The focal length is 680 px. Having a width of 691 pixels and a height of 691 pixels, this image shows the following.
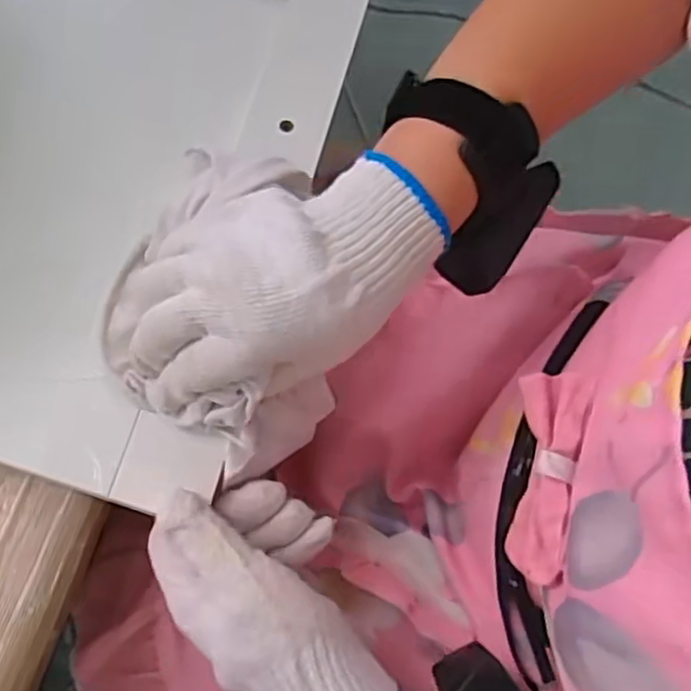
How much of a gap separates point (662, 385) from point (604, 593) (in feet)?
0.254

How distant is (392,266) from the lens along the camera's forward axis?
311 mm

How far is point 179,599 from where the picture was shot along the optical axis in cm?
31.6

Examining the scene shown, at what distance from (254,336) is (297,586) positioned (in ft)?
0.375

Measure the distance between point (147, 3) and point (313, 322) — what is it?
29.3cm

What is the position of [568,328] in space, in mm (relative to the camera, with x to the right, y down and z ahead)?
(121, -8, 441)

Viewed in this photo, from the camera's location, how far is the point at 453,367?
452 millimetres

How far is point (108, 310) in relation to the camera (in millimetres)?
349

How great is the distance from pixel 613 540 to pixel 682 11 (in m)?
0.228

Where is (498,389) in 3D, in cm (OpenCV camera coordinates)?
(8.6, 2.9, 45.3)

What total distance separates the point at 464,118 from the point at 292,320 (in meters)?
0.115

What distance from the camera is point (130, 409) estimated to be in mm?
339

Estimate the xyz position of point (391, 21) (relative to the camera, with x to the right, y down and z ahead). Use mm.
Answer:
(73, -678, 1547)

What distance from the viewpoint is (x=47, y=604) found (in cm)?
31.1

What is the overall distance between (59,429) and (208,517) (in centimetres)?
9.1

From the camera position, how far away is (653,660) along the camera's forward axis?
24.2 centimetres

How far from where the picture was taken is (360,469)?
1.446 ft

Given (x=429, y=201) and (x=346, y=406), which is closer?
(x=429, y=201)

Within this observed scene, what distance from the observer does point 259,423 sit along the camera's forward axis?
346 millimetres
